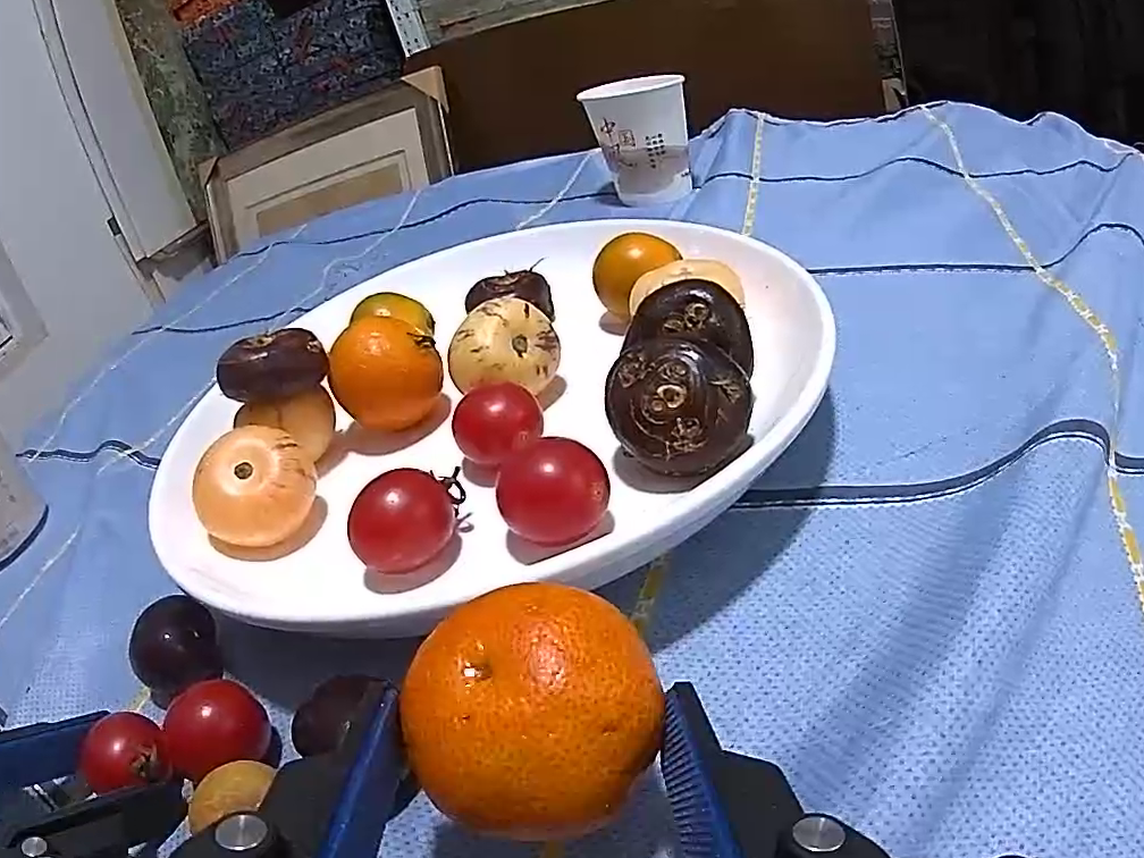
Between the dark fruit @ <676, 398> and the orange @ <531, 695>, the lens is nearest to the orange.
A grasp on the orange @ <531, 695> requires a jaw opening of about 4.4 centimeters.
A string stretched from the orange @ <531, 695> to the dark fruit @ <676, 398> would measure 11.1 centimeters.
